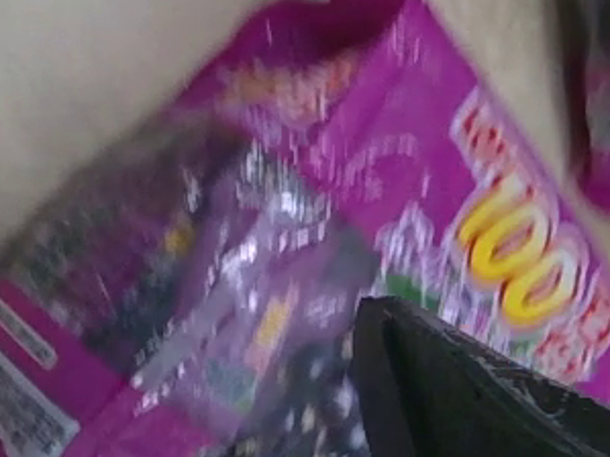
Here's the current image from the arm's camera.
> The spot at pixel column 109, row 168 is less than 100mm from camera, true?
No
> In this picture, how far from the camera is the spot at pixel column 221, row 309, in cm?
16.7
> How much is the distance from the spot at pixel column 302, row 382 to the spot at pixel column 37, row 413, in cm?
5.5
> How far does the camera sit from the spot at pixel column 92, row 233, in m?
0.172
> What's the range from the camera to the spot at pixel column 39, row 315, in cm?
16.7
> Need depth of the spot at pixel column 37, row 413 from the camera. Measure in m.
0.159
